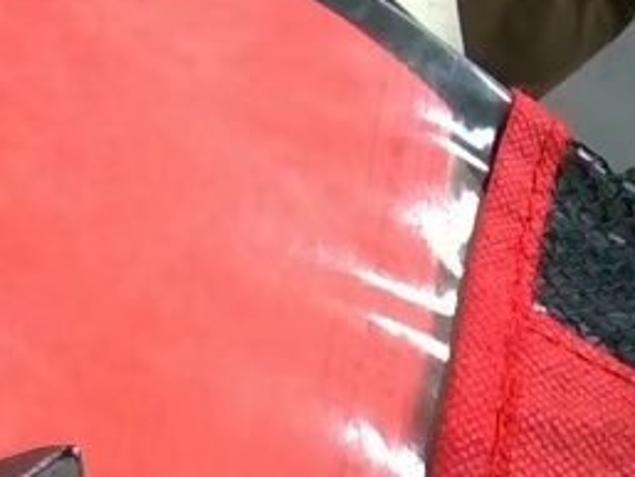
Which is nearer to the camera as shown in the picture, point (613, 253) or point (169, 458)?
point (169, 458)

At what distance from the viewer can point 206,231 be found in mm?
150

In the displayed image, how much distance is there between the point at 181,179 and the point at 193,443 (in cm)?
4.6

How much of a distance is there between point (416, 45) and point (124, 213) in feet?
0.264

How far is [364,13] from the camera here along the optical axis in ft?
0.658

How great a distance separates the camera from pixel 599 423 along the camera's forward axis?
0.513 feet

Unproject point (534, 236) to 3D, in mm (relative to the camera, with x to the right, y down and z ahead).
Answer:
(39, 0, 180)

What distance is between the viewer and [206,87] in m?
0.170

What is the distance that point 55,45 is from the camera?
0.161 metres

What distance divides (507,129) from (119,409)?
0.335 ft

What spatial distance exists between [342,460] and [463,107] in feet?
0.285

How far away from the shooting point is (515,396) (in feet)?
0.497

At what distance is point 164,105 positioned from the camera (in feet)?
0.537

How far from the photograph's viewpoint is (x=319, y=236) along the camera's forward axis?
159 millimetres

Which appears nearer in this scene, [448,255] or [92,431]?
[92,431]

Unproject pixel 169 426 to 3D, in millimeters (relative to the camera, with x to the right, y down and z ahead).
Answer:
(-20, 25, 127)

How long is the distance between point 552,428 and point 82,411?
7.2 cm

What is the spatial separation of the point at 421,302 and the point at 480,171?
0.038 m

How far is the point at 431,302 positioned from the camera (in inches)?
6.28

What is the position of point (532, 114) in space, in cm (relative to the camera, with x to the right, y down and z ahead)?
(4.2, -2.4, 19.8)

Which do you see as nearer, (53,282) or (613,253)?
(53,282)
